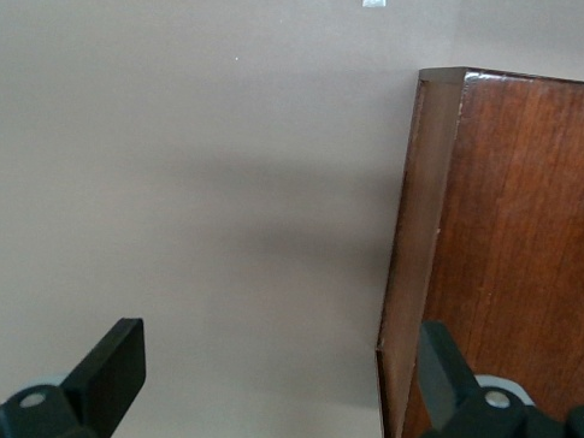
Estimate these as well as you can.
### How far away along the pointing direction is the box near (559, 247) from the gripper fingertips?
About 0.154 metres.

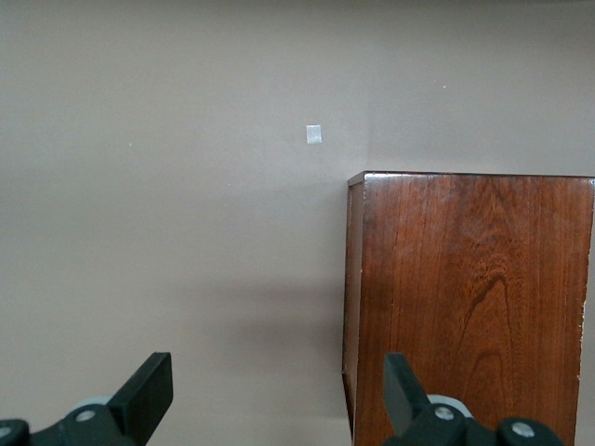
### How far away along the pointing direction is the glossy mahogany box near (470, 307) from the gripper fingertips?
About 0.240 metres.

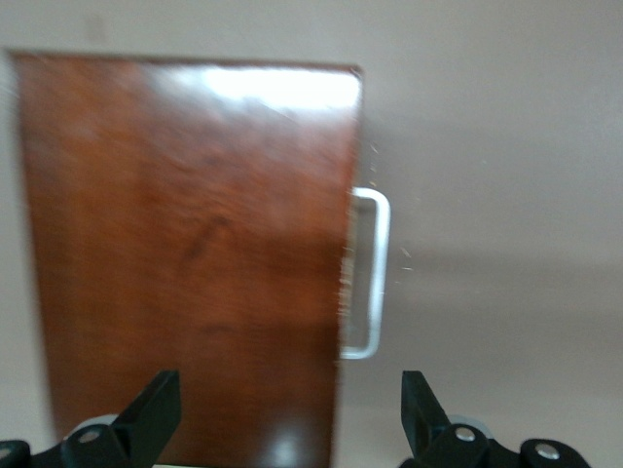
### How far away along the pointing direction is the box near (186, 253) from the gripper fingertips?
About 0.136 metres.

